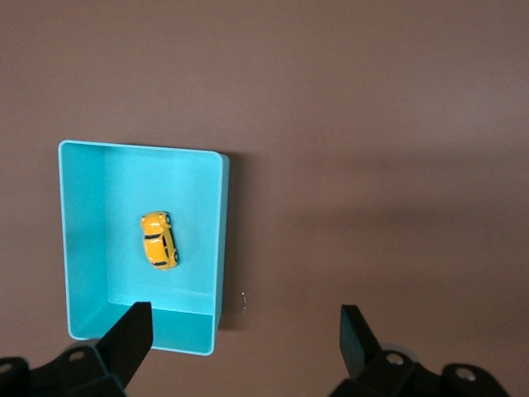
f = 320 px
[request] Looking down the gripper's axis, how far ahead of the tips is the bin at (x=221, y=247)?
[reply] 36.6 centimeters
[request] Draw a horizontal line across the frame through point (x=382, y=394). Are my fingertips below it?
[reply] no
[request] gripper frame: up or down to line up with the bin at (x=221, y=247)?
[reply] down
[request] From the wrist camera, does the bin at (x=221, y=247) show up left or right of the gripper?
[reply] left
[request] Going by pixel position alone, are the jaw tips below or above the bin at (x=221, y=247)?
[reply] below
